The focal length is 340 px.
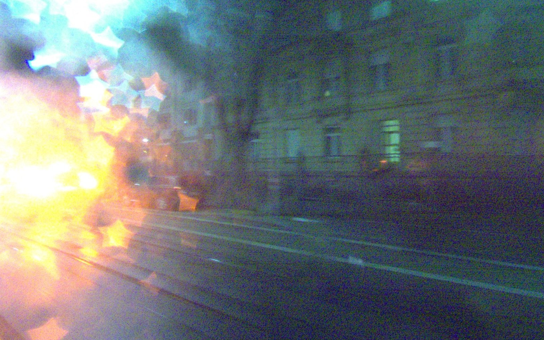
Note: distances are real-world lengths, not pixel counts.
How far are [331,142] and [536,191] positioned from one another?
35.9 ft

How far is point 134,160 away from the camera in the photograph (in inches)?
1415

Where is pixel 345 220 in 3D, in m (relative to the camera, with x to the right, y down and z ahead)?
(2.18, 1.47, 10.46)

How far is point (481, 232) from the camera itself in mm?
8398

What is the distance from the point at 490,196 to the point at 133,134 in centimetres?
3249

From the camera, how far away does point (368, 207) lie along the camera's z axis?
42.3 feet

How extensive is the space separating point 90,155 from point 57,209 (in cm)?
4237

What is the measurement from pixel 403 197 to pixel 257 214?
5468 mm

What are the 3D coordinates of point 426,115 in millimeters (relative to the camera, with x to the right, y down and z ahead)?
(7716, -2689, 17558)

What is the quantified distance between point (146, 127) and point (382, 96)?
23.5 meters

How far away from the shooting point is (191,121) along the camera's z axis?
36700 millimetres

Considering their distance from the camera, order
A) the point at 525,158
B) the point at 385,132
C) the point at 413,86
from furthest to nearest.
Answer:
the point at 385,132 > the point at 413,86 > the point at 525,158

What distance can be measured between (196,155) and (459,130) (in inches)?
775

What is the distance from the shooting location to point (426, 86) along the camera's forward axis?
17.6m

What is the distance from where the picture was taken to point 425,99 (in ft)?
57.2

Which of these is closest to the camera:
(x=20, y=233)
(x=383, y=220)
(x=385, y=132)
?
(x=20, y=233)

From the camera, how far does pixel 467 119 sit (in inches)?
648

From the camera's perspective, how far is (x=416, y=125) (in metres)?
17.9

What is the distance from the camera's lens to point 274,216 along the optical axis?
35.9 ft

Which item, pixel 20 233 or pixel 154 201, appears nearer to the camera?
pixel 20 233

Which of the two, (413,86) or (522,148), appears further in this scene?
(413,86)

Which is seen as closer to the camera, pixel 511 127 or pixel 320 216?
pixel 320 216

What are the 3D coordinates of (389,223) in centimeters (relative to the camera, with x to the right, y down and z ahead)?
(324, 143, 973)
